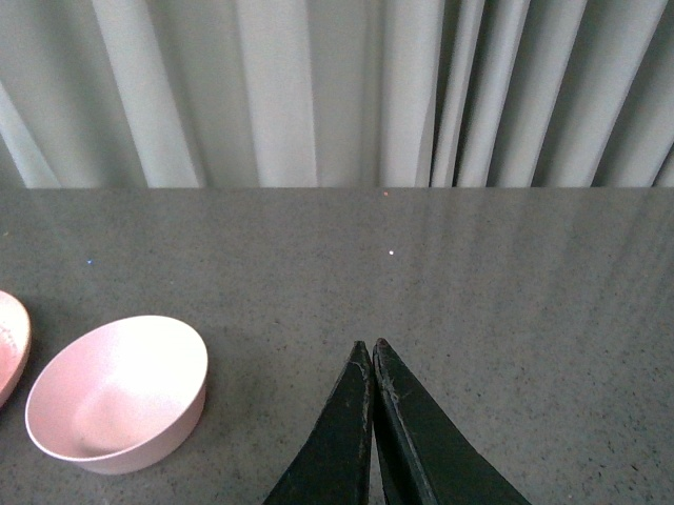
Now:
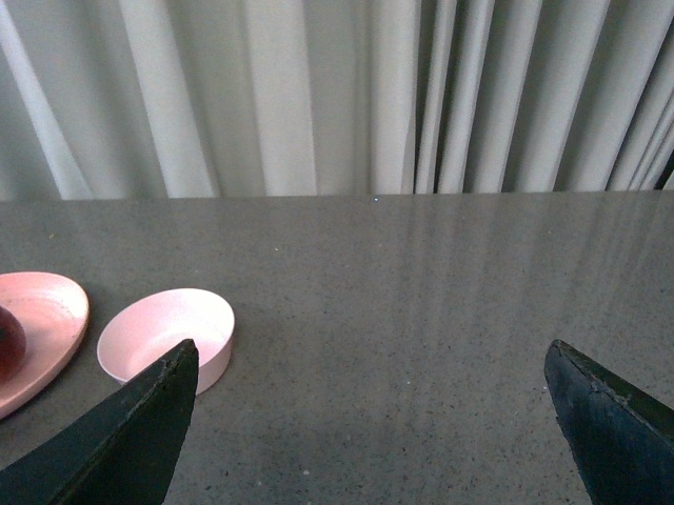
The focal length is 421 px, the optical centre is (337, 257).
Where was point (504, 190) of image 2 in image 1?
[535, 185]
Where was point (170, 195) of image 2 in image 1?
[148, 183]
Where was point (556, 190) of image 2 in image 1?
[595, 185]
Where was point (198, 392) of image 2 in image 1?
[160, 459]
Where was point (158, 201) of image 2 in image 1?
[135, 191]
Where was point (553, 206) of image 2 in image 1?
[593, 206]
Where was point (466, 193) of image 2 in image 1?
[490, 186]
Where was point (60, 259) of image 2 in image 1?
[12, 263]
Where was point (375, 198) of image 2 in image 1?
[385, 192]
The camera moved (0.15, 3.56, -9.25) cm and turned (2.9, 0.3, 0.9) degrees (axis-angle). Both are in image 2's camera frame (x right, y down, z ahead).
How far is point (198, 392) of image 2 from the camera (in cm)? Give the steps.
Match in image 1: (160, 459)
Lens distortion: small
Without the rotation = (160, 459) rotated by (-2.9, -0.3, -0.9) degrees = (156, 489)
Shift in y = 489 - 392 = 97 px
Pixels from centre = 489 - 257 = 232 px
Depth = (focal length · move down - pixels from centre · move ahead) / shift = (421 · 3.56 - 232 · (-9.25)) / 97 = (1498.76 - (-2146)) / 97 = 3644.76 / 97 = 37.6 cm
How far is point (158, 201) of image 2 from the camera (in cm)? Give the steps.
Match in image 1: (135, 191)
Lens distortion: small
Without the rotation = (135, 191) rotated by (-2.9, -0.3, -0.9) degrees = (133, 216)
Shift in x = 133 - 158 = -25 px
Pixels from centre = 133 - 337 = -204 px
Depth = (focal length · move right - pixels from centre · move ahead) / shift = (421 · 0.15 - (-204) · (-9.25)) / (-25) = (63.15 - 1887) / (-25) = -1823.85 / (-25) = 73.0 cm
